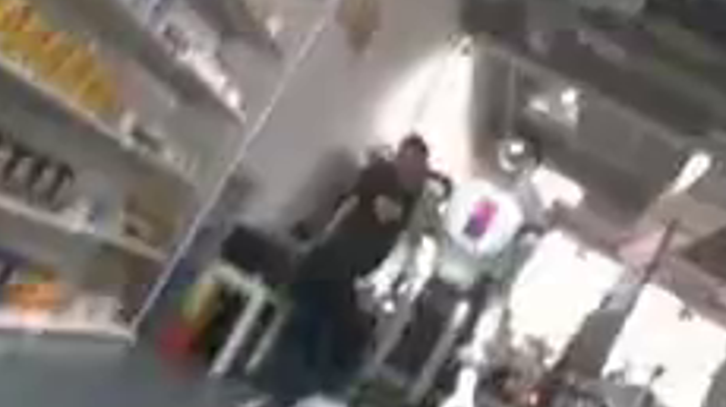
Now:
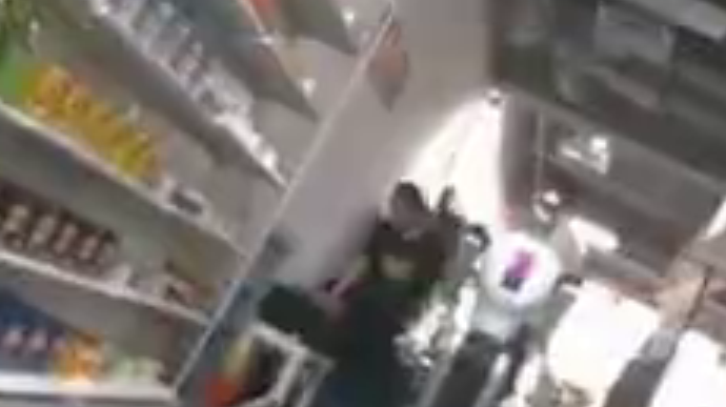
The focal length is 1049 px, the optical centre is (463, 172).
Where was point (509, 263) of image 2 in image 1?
[472, 211]
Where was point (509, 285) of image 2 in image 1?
[472, 233]
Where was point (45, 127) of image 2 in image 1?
[0, 56]
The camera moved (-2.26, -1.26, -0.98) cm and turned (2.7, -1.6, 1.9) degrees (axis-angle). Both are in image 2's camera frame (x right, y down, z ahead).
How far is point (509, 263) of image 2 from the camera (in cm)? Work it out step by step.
Match in image 1: (472, 211)
Lens distortion: small
With the camera's turn undone = (472, 211) rotated by (-2.7, 1.6, -1.9) degrees = (503, 260)
Shift in x = 503 - 509 = -6 px, too small to triangulate
Estimated depth ≈ 396.7 cm
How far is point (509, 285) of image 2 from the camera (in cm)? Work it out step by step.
Match in image 1: (472, 233)
Lens distortion: small
With the camera's turn undone = (472, 233) rotated by (-2.7, 1.6, -1.9) degrees = (504, 282)
Shift in x = 504 - 509 = -5 px, too small to triangulate
Estimated depth ≈ 394.7 cm
